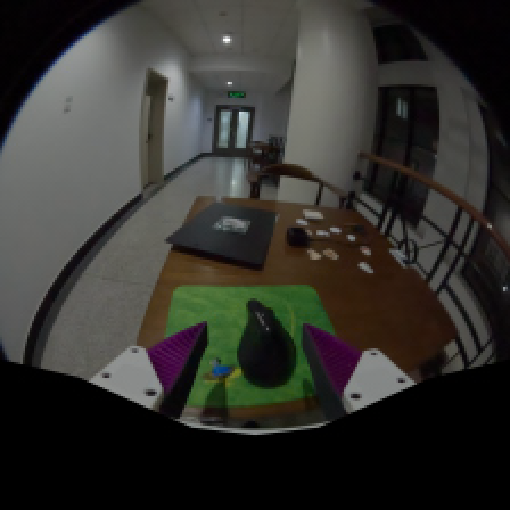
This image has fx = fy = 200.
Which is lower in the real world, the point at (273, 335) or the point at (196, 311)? point at (196, 311)
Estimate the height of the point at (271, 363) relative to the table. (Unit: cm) 4.9
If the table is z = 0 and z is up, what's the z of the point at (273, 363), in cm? 4.9
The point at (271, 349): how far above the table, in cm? 6.2
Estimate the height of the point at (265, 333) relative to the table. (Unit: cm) 7.3
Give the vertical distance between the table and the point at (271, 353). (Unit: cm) 5.9
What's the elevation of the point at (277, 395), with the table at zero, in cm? 0.0
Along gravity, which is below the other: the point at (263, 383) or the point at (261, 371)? point at (263, 383)
